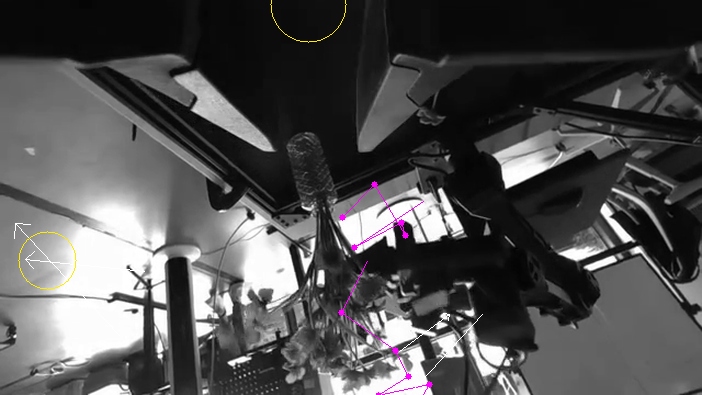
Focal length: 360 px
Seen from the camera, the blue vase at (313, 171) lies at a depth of 1.7 ft.
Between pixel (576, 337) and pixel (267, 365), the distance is 7.3 ft.
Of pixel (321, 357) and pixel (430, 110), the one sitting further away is pixel (430, 110).
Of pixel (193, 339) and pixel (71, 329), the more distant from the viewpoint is pixel (71, 329).
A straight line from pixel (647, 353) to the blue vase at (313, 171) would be 9.9 ft long.
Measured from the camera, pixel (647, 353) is 7.9 ft away.
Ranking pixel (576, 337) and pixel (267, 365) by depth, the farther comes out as pixel (576, 337).
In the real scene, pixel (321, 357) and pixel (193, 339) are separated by 7.2 ft, point to point.
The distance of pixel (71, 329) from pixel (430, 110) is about 12.4 ft.
